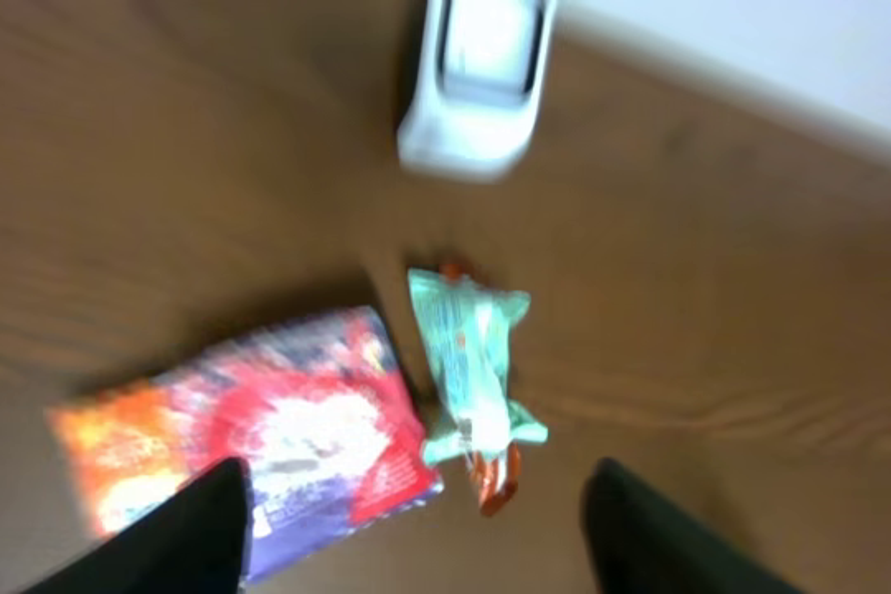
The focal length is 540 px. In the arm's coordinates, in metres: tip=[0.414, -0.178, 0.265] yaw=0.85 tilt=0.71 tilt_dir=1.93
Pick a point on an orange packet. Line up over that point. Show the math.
Orange packet: pixel (117, 436)
Where the gripper would land: (267, 415)
Gap right in the image ≈ -0.075 m
Gap up in the image ≈ -0.013 m
Image right, in the arm's axes = (cos(yaw), sin(yaw)) = (cos(0.85), sin(0.85)) = (0.660, 0.751)
Image up, in the arm's axes = (-sin(yaw), cos(yaw)) = (-0.751, 0.660)
Move = gap right × image right + gap up × image up = -0.075 × (0.660, 0.751) + (-0.013) × (-0.751, 0.660) = (-0.040, -0.065) m
Target = tip + move = (0.414, -0.178) + (-0.040, -0.065) = (0.374, -0.243) m
Length of the move = √((-0.040)² + (-0.065)²) = 0.076 m
Lined up before the move (within 0.02 m)? 0.076 ≥ 0.02, so no
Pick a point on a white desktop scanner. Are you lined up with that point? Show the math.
White desktop scanner: pixel (469, 121)
Where the gripper would land: (267, 415)
Gap right in the image ≈ 0.118 m
Gap up in the image ≈ 0.189 m
Image right, in the arm's axes = (cos(yaw), sin(yaw)) = (cos(0.85), sin(0.85)) = (0.660, 0.751)
Image up, in the arm's axes = (-sin(yaw), cos(yaw)) = (-0.751, 0.660)
Move = gap right × image right + gap up × image up = 0.118 × (0.660, 0.751) + 0.189 × (-0.751, 0.660) = (-0.064, 0.213) m
Target = tip + move = (0.414, -0.178) + (-0.064, 0.213) = (0.350, 0.035) m
Length of the move = √((-0.064)² + 0.213²) = 0.222 m
Lined up (within 0.02 m)? 0.222 ≥ 0.02, so no
